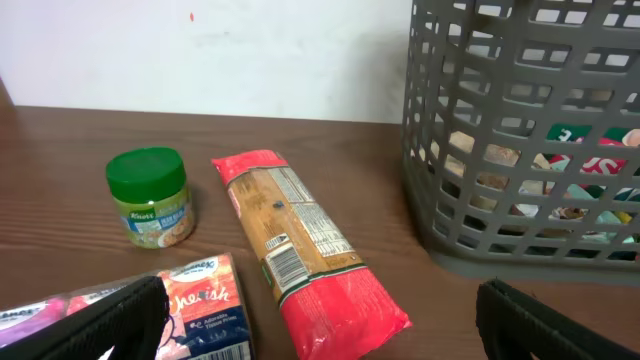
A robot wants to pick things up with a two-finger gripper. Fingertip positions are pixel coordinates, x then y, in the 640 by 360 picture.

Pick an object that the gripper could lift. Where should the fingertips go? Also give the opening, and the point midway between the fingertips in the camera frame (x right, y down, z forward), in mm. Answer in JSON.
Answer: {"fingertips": [[101, 202], [197, 179]], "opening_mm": 87, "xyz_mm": [-165, 9, 314]}

